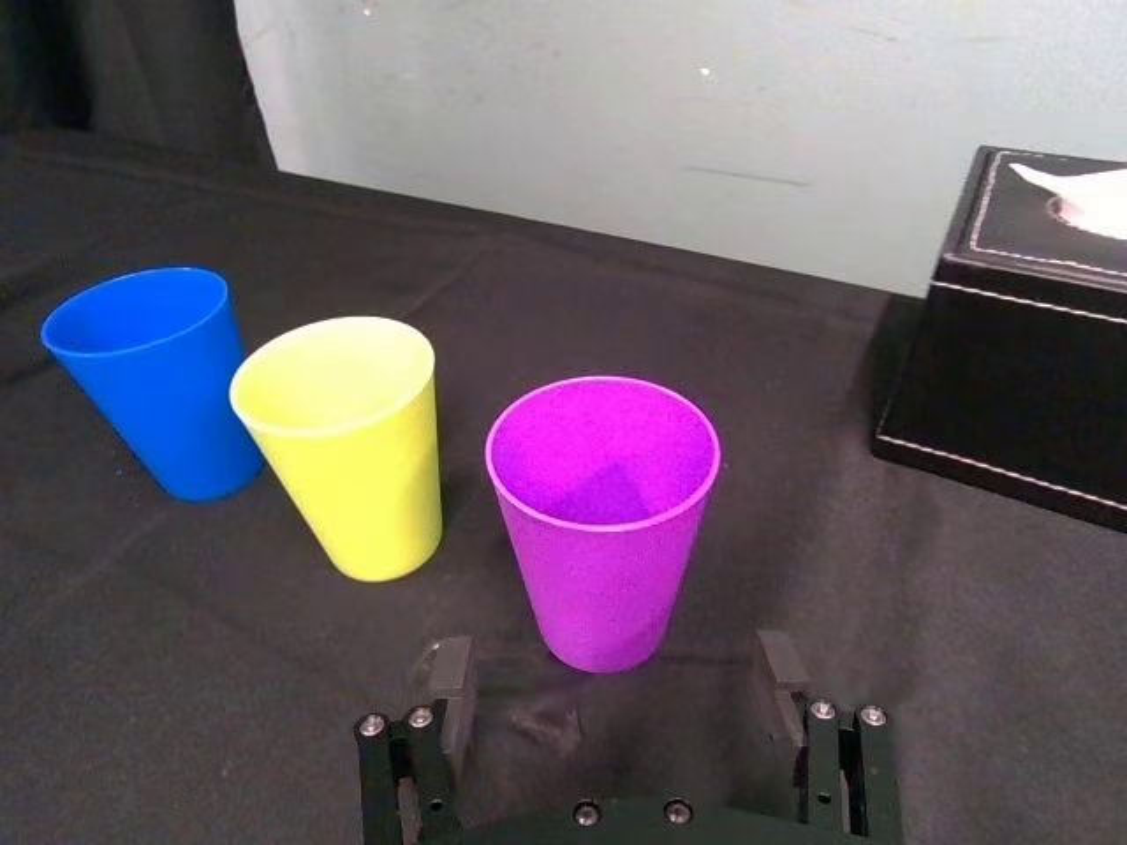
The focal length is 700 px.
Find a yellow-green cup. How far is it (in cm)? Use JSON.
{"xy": [335, 400], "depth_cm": 25.7}
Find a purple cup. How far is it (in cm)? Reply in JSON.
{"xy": [604, 462], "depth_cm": 23.1}
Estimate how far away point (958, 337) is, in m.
0.253
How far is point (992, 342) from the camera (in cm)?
24.8
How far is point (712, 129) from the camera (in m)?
0.659
